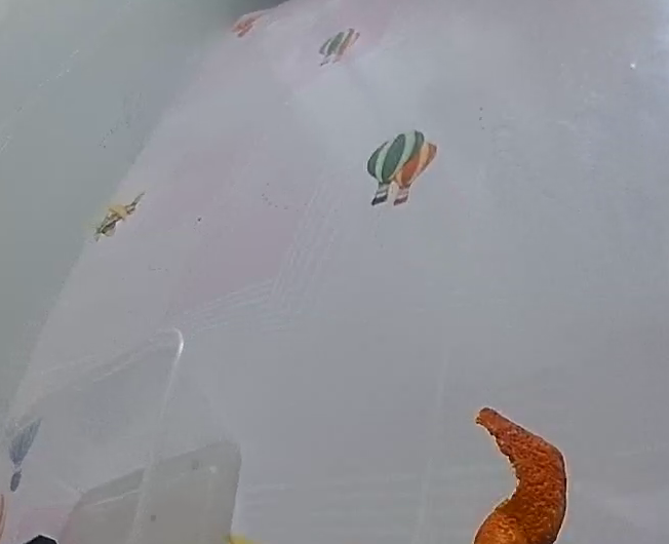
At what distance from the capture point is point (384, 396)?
0.191 meters

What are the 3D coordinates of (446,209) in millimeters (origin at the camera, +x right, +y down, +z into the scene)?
(41, -24, 234)

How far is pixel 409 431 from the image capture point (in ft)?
0.576

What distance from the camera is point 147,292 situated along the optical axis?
1.215 ft

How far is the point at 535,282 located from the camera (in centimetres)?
18.3

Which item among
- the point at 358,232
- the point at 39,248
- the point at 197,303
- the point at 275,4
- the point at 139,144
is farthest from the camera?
the point at 275,4

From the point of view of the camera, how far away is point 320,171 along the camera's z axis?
0.321 metres

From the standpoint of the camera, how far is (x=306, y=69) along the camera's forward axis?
1.492ft

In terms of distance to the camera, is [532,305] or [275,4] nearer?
[532,305]

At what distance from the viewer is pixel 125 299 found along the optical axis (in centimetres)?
38.7

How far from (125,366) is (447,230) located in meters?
0.196

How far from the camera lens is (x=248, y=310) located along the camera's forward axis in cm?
27.7

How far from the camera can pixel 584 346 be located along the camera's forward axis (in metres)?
0.157

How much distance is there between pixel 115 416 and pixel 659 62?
29.6 centimetres

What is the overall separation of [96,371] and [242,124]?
20.1cm

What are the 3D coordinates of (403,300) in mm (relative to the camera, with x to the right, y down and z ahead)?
(24, 10, 215)

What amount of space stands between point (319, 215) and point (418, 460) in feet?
0.490

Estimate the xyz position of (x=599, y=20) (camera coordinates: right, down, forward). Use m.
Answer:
(0.116, -0.128, 0.270)

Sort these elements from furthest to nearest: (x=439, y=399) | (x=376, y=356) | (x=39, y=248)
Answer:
(x=39, y=248), (x=376, y=356), (x=439, y=399)

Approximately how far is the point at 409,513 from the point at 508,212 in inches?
4.26

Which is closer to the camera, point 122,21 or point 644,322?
point 644,322

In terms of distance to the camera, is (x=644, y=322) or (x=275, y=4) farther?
(x=275, y=4)

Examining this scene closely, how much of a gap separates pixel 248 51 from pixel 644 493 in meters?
0.577
